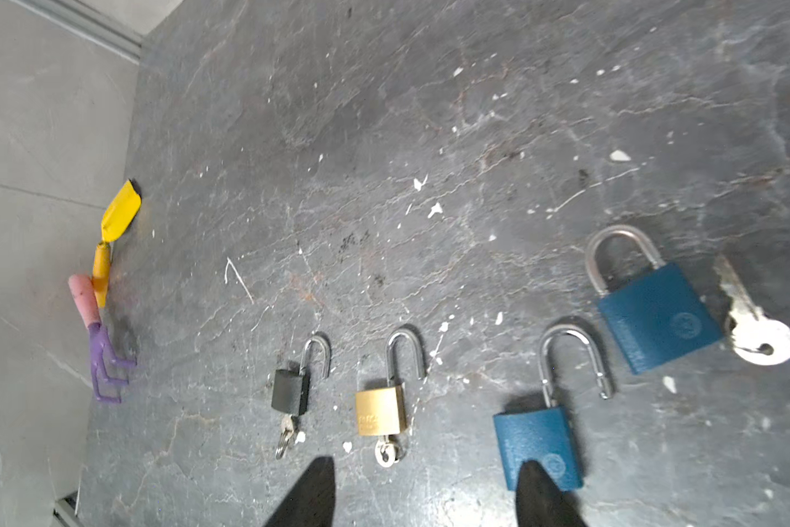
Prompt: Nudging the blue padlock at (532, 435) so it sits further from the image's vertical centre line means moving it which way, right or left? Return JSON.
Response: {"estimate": "right"}

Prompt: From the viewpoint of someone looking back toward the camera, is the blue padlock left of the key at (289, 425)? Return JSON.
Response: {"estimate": "yes"}

